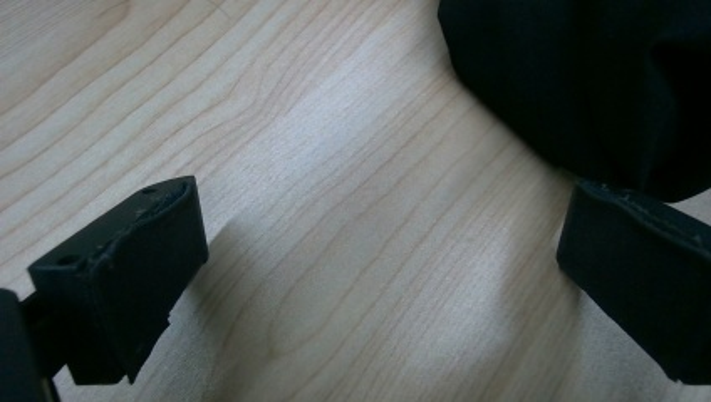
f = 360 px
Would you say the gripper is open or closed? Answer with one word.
Open
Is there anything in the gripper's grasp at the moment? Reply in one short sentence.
No, there is nothing between the gripper's fingers.
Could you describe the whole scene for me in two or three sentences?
The camera looks down at a pale wooden surface with a visible grain. Two dark gripper fingers reach in from the left and right sides. Something black that looks like fabric sits in the upper right corner.
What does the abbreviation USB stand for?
Universal Serial Bus
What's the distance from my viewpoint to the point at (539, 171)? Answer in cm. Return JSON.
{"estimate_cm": 11.8}
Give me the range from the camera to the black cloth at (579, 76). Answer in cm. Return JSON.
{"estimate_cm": 10.2}
